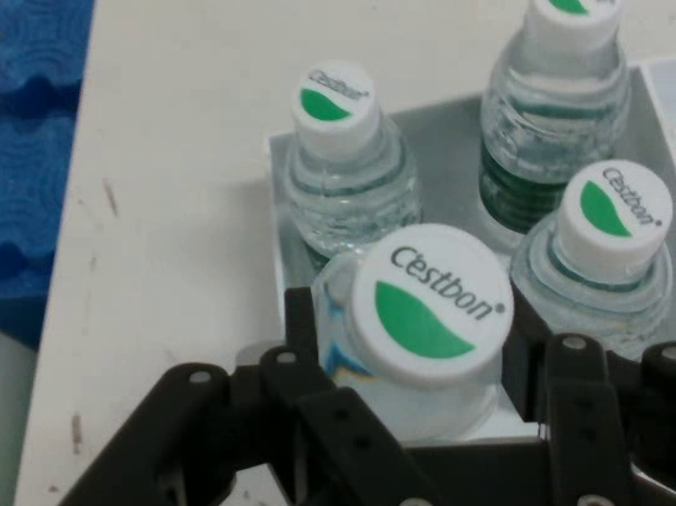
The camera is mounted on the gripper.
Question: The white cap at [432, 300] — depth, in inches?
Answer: 6.5 inches

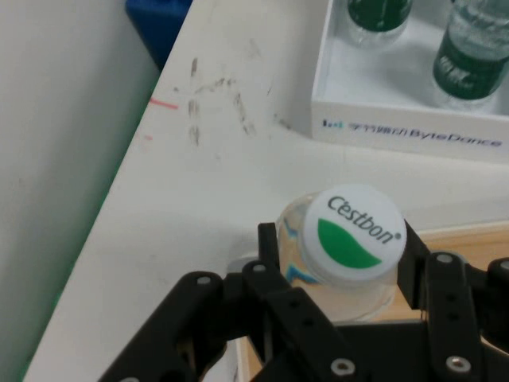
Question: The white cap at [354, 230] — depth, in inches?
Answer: 6.6 inches

